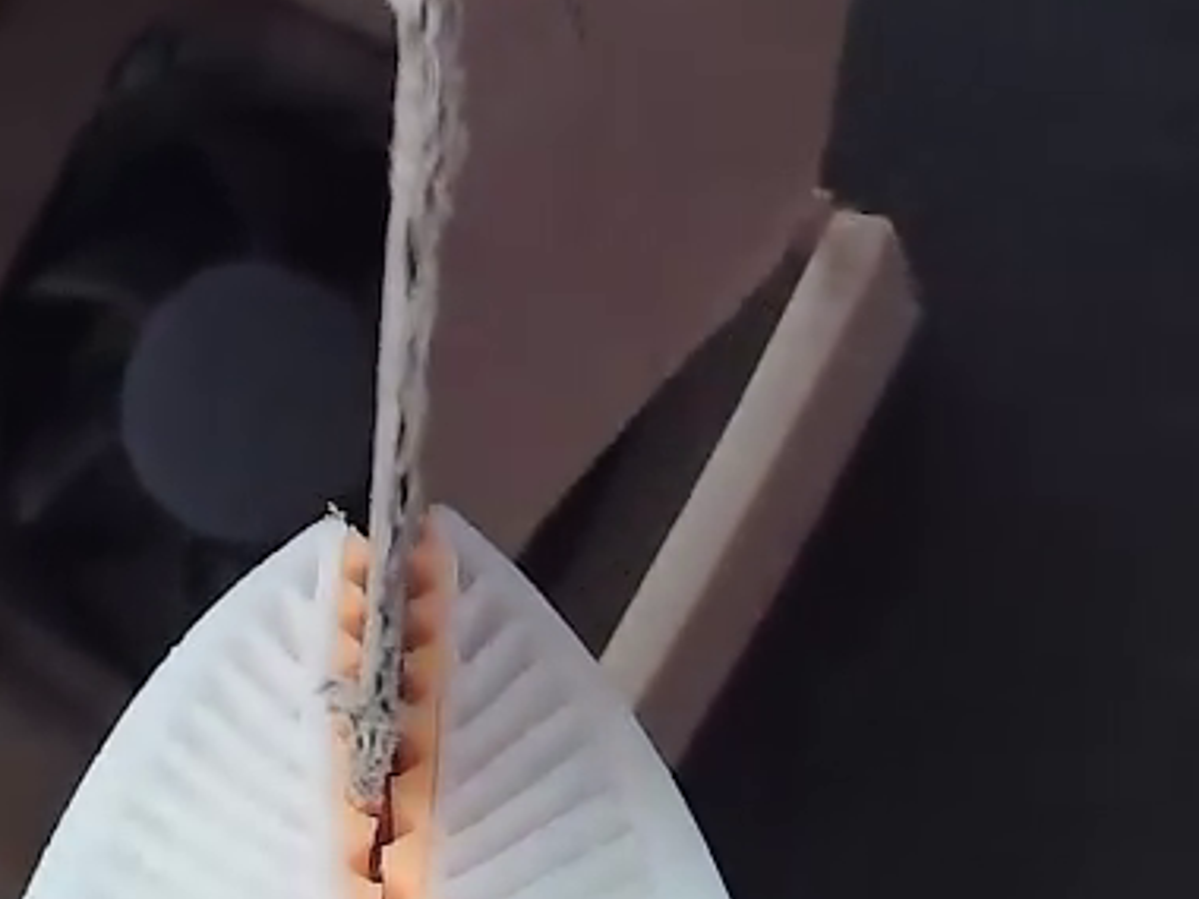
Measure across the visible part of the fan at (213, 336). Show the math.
Real size: about 10.0 cm
Edge pixels: (66, 632), (333, 98)
Size in pixels = sqrt((333 - 66)^2 + (632 - 98)^2) = 597 px
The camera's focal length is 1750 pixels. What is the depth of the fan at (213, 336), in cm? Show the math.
Depth = focal length * real size / size in pixels = 1750 * 10.0 / 597 = 29.3 cm
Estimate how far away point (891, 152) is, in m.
0.261
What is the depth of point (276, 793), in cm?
11.9
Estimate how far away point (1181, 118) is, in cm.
24.6
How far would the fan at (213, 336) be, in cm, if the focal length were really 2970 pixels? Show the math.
Depth = focal length * real size / size in pixels = 2970 * 10.0 / 597 = 49.7 cm
